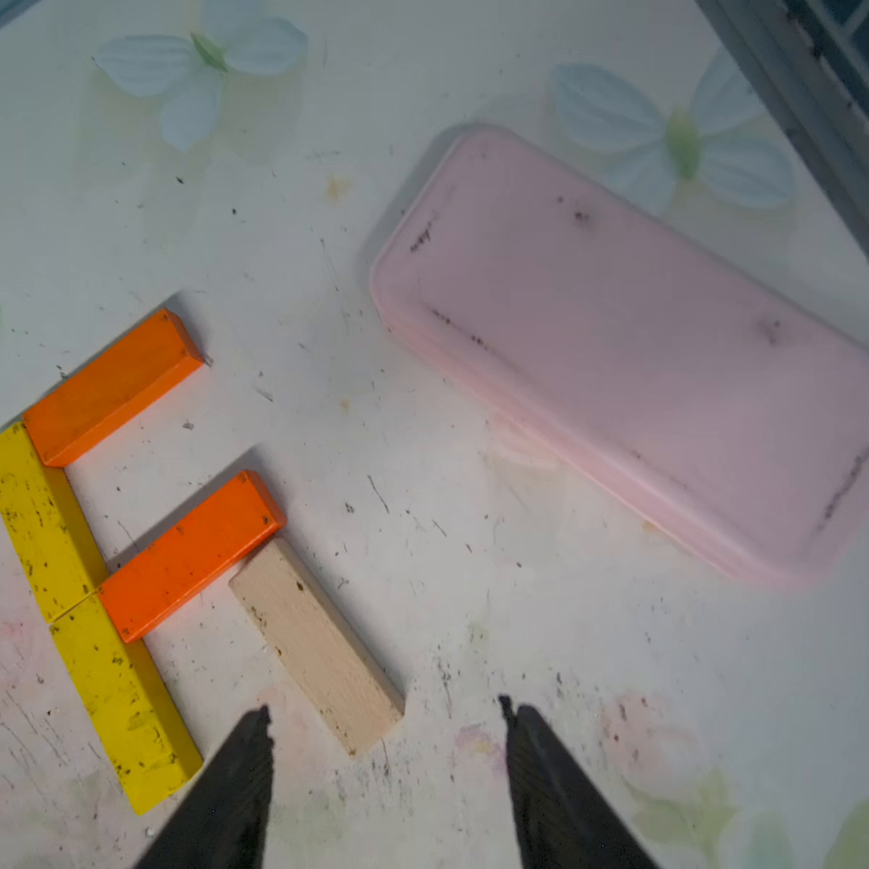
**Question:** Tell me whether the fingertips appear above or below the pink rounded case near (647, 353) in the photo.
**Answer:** below

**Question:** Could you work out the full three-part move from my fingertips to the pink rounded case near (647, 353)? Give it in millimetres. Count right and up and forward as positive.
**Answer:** +99, +37, +115

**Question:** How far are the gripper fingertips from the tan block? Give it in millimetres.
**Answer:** 122

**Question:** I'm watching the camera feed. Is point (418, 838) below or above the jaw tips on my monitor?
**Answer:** below

